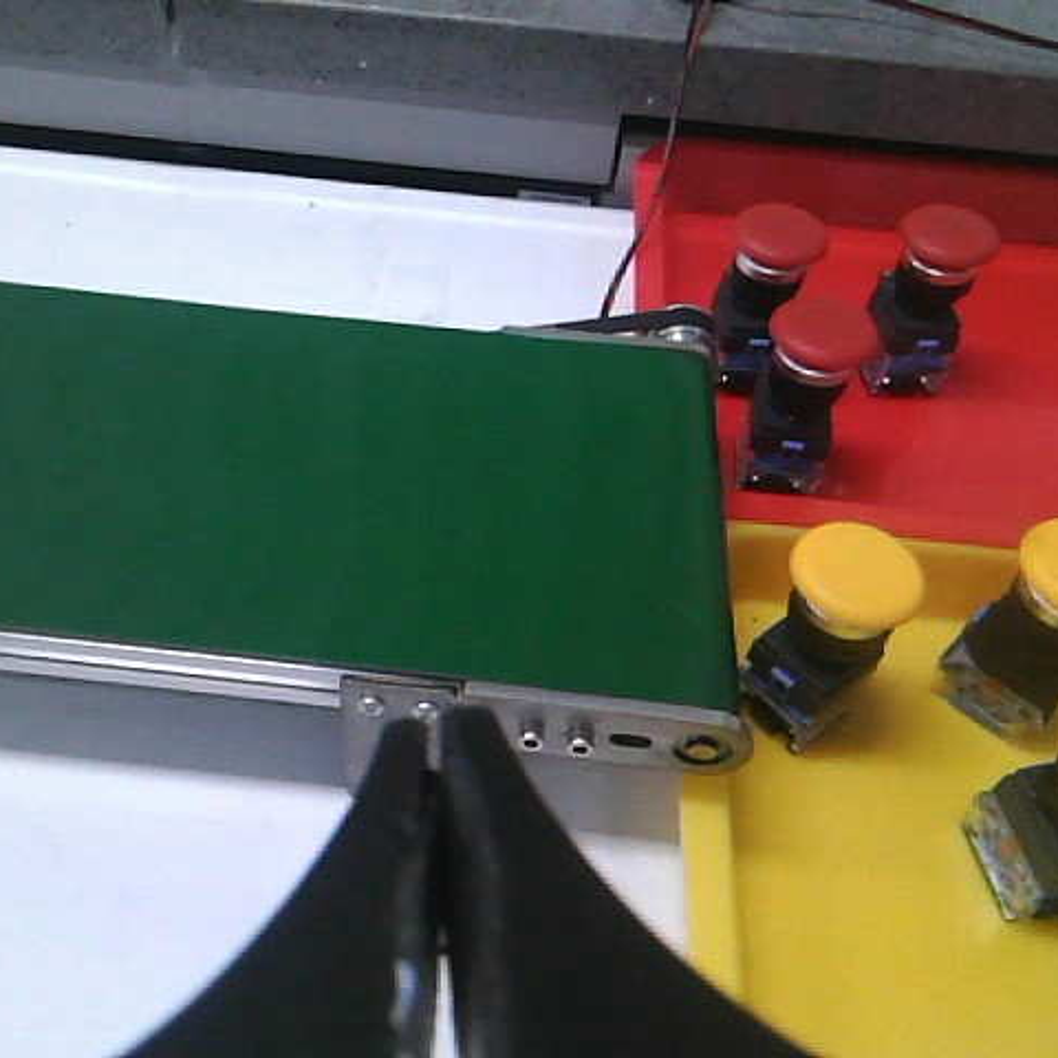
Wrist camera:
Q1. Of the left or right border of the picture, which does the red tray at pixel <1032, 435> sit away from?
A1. left

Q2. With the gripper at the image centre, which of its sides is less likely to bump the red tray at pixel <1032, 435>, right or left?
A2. left

